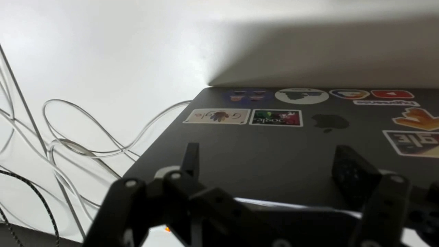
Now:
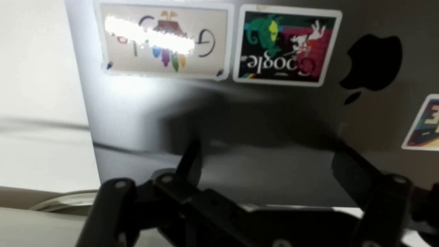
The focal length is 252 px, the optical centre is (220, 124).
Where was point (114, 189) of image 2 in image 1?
on the gripper
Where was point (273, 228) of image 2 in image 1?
on the gripper
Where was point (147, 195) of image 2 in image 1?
on the gripper
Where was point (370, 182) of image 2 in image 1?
on the gripper
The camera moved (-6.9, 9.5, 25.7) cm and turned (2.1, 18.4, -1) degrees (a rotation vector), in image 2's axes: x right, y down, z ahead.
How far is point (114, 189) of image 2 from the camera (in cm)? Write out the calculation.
Same point in image 1: it moves with the camera, so can't triangulate
Estimated depth ≈ 10.2 cm
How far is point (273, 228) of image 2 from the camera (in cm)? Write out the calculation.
Same point in image 1: it moves with the camera, so can't triangulate
Estimated depth ≈ 7.6 cm
